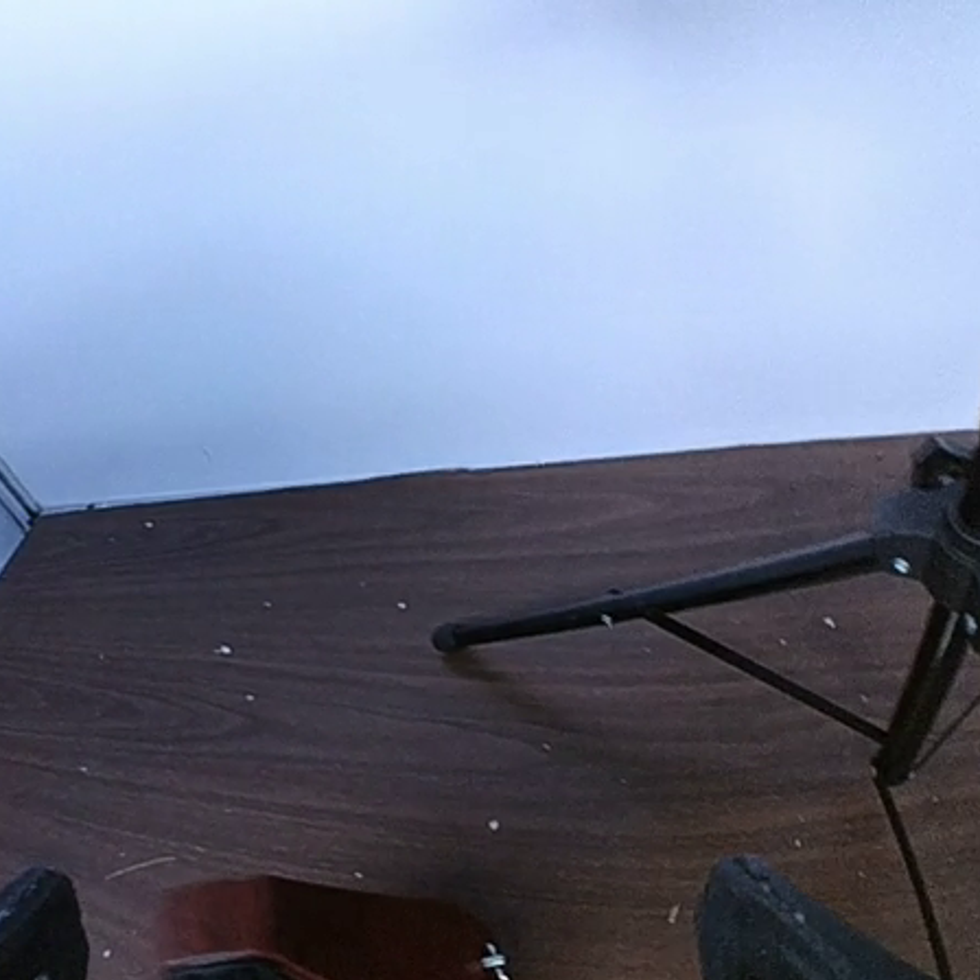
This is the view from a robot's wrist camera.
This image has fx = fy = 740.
Q: how far are the fingertips from the tall black tripod music stand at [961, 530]? Give it in inches. Leave out the unit. Answer: 7.8
Q: how far are the fingertips from the metronome? Give it in inches. Leave out the unit. Answer: 4.3
